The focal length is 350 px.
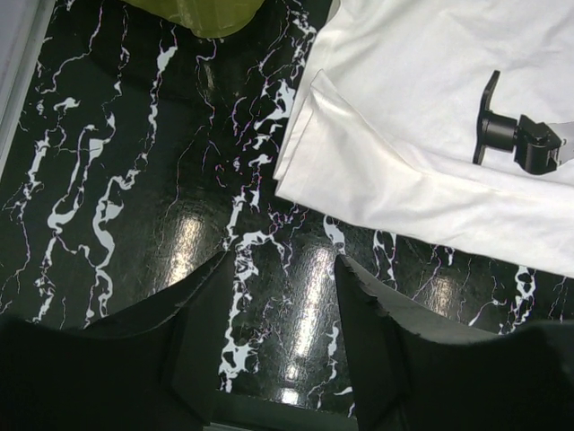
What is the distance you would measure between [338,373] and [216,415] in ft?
0.41

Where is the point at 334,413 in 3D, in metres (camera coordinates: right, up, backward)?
(0.046, -0.195, -0.348)

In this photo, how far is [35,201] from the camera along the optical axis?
1.059ft

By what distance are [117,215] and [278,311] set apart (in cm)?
17.9

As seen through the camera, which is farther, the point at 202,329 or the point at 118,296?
the point at 118,296

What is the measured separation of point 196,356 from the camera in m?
0.09

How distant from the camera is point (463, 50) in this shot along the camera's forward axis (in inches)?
14.58

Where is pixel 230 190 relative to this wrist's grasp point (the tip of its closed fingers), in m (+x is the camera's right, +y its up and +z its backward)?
(-0.054, 0.047, -0.194)

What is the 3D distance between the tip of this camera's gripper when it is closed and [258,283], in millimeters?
201

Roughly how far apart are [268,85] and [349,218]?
0.510ft

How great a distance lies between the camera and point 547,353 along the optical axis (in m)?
0.03

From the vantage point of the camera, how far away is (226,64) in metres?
0.35

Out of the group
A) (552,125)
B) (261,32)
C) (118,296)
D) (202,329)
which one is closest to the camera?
(202,329)

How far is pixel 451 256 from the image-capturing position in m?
0.37

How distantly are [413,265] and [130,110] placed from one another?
12.63 inches

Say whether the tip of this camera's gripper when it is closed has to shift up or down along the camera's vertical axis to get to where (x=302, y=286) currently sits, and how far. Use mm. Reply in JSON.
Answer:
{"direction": "down", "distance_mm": 48}

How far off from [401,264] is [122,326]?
0.33m

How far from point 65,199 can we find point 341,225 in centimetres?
26.5

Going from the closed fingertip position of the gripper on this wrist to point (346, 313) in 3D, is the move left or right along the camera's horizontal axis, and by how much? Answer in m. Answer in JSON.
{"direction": "right", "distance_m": 0.022}

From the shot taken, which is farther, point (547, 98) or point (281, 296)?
point (547, 98)

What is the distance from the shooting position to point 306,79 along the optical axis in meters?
0.35

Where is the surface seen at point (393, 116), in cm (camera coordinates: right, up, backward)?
(10.8, 10.5, -35.7)

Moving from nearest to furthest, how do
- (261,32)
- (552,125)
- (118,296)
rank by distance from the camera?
(118,296) → (261,32) → (552,125)

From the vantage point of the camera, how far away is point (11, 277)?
31.9 cm

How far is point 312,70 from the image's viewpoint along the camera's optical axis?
1.155ft

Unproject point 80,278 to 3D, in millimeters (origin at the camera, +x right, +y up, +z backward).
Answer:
(-195, -56, -325)

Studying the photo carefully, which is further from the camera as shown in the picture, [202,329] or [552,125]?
[552,125]
